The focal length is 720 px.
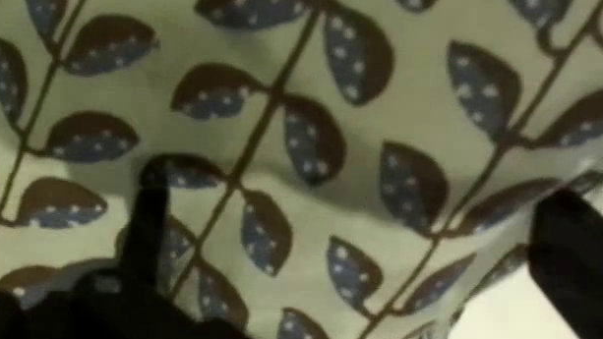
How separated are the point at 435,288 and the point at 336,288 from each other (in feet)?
0.059

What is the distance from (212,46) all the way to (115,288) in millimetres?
46

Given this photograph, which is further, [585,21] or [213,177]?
[213,177]

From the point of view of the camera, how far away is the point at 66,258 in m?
0.154

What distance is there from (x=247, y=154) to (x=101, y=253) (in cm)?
4.3

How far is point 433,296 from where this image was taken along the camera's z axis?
0.139 metres

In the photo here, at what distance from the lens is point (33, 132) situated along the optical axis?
146mm

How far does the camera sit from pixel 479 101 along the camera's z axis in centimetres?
12.0

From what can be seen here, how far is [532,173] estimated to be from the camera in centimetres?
12.6

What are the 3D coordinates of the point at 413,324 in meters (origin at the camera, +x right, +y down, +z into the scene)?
(0.021, 0.030, 0.143)

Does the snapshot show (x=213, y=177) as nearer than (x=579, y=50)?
No

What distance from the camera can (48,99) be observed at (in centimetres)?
14.3

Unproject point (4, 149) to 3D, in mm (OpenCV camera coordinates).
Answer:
(-65, -4, 151)

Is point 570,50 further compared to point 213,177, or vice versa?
point 213,177

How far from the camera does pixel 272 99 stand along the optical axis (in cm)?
12.9

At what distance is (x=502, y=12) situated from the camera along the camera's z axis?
0.115 meters

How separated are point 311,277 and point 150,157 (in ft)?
0.128

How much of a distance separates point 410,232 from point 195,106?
4.5 cm

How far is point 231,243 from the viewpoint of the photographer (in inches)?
5.43

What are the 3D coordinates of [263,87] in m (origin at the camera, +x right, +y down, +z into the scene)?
(-0.007, -0.015, 0.129)

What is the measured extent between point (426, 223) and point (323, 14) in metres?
0.040
